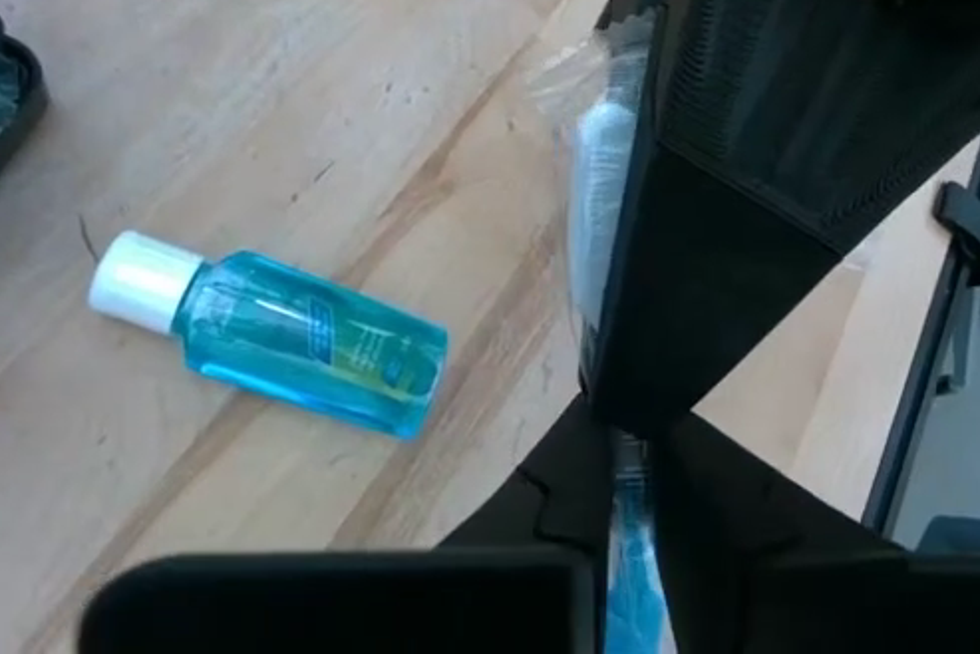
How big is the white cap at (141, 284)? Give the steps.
Physical span ≈ 2.1 cm
Endpoints: (129, 320), (158, 240)
Apparent span = sqrt((158 - 129)^2 + (320 - 240)^2) = 85 px
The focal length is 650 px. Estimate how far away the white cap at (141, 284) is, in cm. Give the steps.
Distance from the camera = focal length * physical span / apparent span = 650 * 2.1 / 85 = 16.1 cm
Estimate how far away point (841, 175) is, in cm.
7.4
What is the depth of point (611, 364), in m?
0.086
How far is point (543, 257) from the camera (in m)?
0.234
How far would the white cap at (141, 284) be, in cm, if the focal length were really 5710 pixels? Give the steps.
Distance from the camera = focal length * physical span / apparent span = 5710 * 2.1 / 85 = 141.1 cm
